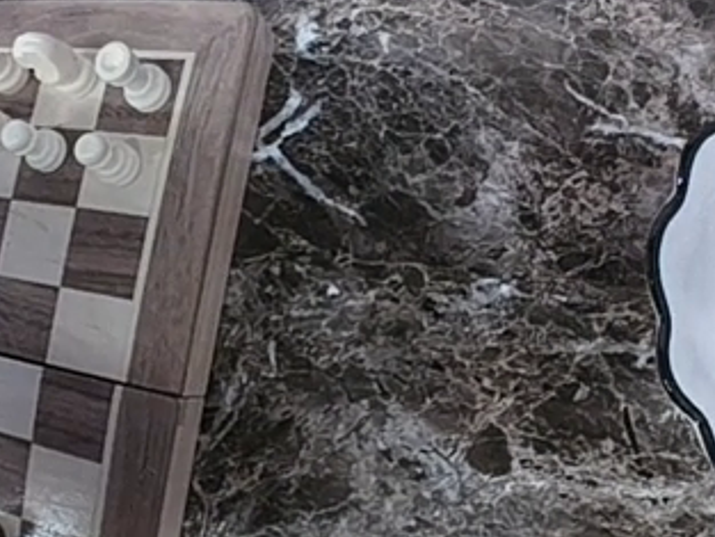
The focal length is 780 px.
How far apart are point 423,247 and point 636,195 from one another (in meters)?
0.08

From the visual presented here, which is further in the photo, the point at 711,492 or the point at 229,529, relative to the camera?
the point at 229,529

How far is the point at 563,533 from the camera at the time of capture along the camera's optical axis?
9.92 inches

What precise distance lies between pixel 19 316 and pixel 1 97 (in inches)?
3.56

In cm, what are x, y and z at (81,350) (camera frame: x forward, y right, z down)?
(26.5, -9.8, 2.9)

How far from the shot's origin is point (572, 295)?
10.35 inches

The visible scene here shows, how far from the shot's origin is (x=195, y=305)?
26.1 centimetres

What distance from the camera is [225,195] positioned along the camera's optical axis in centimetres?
26.9

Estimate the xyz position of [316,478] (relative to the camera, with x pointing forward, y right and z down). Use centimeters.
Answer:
(27.0, -1.4, 7.4)

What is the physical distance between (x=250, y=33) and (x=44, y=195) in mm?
97

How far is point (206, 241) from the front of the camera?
0.26 m

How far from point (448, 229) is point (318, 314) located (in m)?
0.06

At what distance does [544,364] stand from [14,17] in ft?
0.82

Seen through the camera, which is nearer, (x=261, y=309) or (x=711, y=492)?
(x=711, y=492)

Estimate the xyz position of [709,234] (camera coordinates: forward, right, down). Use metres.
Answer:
(0.226, 0.109, -0.012)

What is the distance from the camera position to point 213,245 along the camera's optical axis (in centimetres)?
26.7

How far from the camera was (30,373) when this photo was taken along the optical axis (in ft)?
0.88

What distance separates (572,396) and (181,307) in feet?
0.45

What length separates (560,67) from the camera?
275 millimetres

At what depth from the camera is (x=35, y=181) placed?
0.913 ft

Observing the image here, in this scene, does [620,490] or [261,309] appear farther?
[261,309]
